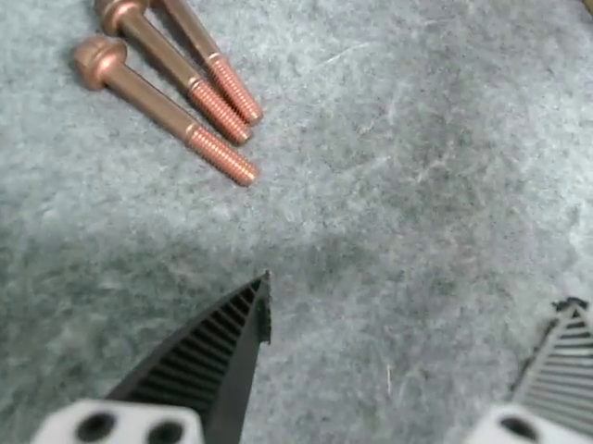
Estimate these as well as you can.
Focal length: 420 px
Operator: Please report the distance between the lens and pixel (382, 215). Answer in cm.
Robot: Estimated at 17.4cm.
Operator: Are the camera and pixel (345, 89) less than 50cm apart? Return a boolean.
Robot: True
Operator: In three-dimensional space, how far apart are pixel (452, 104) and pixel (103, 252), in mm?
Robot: Around 169mm.
